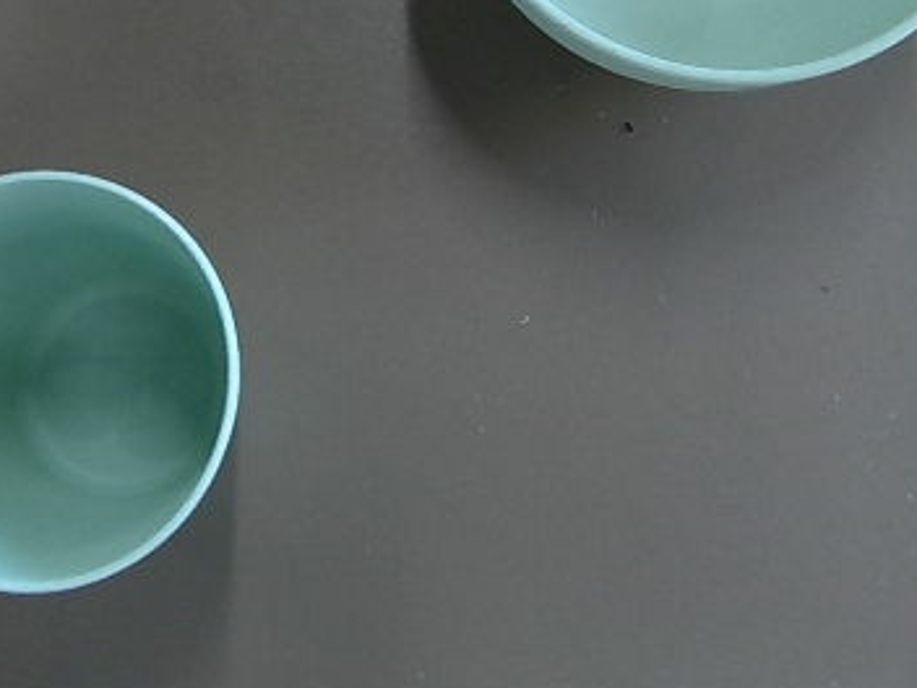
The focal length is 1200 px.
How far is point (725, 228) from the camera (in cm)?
31.4
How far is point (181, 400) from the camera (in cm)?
30.0
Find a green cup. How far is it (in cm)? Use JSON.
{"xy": [35, 360], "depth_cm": 30.0}
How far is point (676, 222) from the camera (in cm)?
31.4
